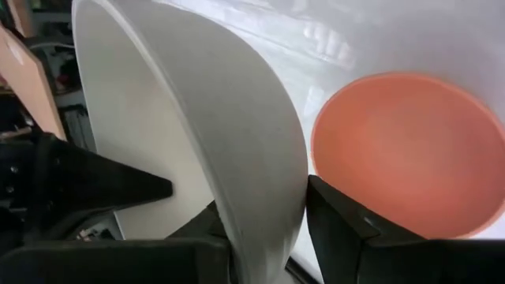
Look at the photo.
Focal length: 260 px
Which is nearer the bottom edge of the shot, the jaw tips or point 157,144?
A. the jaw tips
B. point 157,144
A
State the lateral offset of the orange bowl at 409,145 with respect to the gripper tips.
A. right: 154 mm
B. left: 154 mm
A
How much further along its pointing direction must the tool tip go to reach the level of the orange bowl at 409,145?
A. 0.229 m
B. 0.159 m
B
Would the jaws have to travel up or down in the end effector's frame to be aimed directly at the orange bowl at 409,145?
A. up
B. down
B
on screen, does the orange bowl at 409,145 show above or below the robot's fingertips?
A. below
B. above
B
